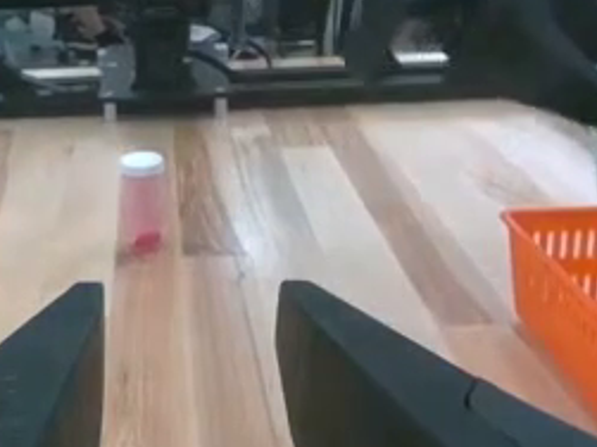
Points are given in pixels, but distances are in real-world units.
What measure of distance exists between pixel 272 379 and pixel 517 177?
1.023 ft

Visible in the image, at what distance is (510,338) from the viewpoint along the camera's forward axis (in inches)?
17.13

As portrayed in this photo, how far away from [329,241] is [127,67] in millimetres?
373

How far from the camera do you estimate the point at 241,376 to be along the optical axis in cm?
39.1

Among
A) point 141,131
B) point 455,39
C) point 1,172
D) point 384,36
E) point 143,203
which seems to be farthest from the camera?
point 141,131

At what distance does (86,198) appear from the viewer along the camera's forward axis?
564mm

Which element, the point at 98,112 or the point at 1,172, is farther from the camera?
the point at 98,112

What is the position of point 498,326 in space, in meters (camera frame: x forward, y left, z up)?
(0.443, -0.101, -0.054)

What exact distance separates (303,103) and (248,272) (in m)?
0.334

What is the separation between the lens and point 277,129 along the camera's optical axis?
71.4 cm

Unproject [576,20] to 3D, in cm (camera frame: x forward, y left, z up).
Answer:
(39.7, -12.7, 9.7)

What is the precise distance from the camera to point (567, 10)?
396mm

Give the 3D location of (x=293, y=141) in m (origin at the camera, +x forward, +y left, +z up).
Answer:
(0.683, 0.007, 0.071)

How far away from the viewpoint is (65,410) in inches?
2.73

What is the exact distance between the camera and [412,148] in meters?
0.678

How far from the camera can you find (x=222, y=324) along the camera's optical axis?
16.88 inches

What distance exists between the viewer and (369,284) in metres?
0.474

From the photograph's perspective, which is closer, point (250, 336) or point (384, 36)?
point (384, 36)

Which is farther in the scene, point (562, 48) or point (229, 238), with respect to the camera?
point (229, 238)

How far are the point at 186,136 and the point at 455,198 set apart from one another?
238mm

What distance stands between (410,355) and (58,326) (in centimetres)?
3.8

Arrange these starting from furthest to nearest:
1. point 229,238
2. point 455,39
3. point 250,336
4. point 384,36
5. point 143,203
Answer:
point 229,238 > point 143,203 > point 250,336 > point 455,39 > point 384,36
